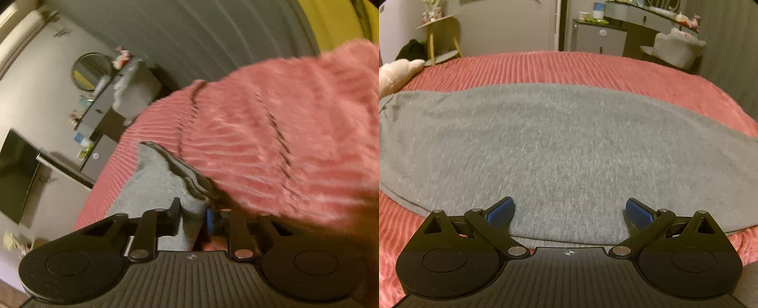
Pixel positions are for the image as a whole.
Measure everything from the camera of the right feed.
Pixel (430, 152) sits 0.18 m from the camera.
Of pixel (630, 208) and pixel (635, 54), the more remote from the camera is pixel (635, 54).
The range from the camera to pixel (666, 129) is 0.22 m.
Relative to the camera, pixel (714, 205) sits at a depth of 0.14 m.
As the crow flies, pixel (714, 205) to pixel (570, 25) is 1.64 m.
Pixel (477, 242) appears at a camera distance of 0.06 m.
